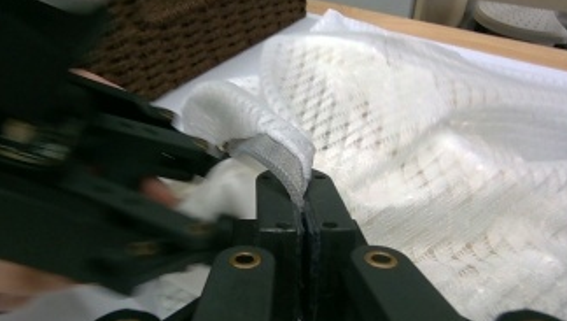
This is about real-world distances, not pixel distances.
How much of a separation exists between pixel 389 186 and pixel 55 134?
13.2 cm

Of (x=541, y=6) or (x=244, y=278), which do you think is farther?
(x=541, y=6)

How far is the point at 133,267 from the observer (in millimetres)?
123

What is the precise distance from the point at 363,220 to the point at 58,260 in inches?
4.51

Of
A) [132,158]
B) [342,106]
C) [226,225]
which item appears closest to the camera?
[226,225]

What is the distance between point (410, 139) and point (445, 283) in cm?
6.5

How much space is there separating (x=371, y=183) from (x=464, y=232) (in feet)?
0.149

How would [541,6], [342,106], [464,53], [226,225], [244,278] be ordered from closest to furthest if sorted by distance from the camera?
[244,278] → [226,225] → [342,106] → [464,53] → [541,6]

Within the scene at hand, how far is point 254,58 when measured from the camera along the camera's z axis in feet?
1.314

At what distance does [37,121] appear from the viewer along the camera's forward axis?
0.379 feet

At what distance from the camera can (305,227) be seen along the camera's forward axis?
3.35 inches

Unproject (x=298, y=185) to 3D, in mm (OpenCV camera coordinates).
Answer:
(4, 6, 98)

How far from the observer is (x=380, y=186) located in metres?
0.168

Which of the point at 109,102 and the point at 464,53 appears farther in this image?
the point at 464,53

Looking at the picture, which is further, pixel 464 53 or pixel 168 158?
pixel 464 53

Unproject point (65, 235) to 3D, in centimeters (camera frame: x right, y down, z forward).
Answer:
(-6.9, 2.4, 11.5)

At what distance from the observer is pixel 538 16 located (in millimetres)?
1633

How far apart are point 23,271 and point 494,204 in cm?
19.3

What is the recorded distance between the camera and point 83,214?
0.114 m

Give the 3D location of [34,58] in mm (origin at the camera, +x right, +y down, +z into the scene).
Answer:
(-72, -29, 105)

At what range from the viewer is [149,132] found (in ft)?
0.509

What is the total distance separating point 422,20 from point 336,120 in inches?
57.72

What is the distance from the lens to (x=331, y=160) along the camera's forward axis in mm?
167
